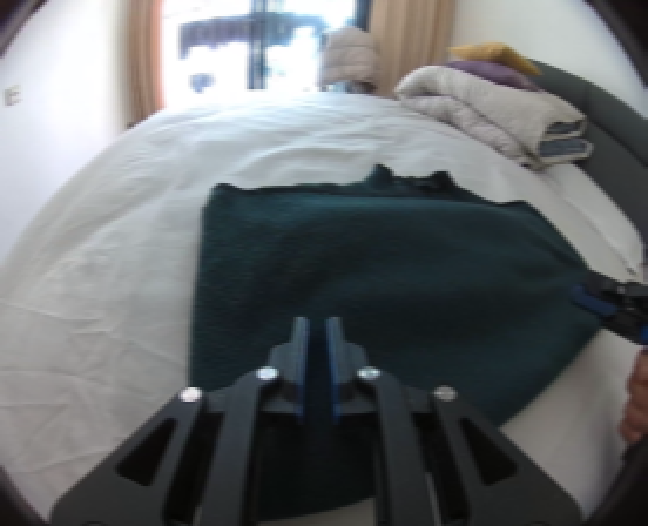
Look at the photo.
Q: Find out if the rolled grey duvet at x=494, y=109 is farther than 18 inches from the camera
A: yes
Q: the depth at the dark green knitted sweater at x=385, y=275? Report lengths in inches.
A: 6.8
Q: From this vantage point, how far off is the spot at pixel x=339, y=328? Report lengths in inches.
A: 4.3
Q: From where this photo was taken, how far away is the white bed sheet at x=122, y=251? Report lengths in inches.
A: 7.1
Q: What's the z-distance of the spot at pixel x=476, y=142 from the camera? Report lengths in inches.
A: 28.3
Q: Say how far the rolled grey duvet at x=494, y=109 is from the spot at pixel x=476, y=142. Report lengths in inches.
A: 7.6
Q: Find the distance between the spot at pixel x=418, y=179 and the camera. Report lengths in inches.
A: 12.8
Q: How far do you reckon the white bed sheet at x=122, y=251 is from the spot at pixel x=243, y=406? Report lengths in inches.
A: 8.2
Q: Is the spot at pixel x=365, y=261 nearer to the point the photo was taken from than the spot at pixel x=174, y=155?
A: yes
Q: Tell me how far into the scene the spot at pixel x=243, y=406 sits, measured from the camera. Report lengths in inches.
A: 2.4
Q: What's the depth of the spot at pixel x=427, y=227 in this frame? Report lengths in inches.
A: 8.7
